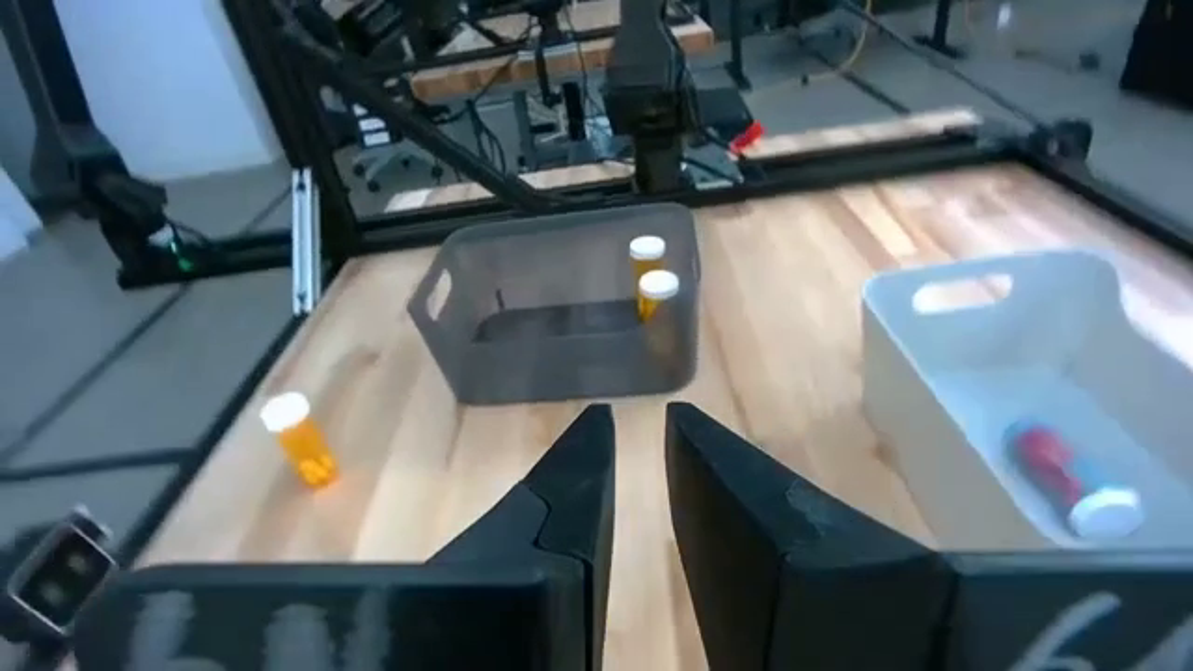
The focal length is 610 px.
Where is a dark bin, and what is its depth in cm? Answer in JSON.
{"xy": [524, 308], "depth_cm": 52.7}
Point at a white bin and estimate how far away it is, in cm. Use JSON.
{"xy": [1037, 355], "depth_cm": 36.4}
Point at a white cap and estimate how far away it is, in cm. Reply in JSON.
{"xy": [1108, 513], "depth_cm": 26.9}
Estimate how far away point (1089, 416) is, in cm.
33.4
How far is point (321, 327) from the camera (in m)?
0.563
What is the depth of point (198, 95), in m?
3.688
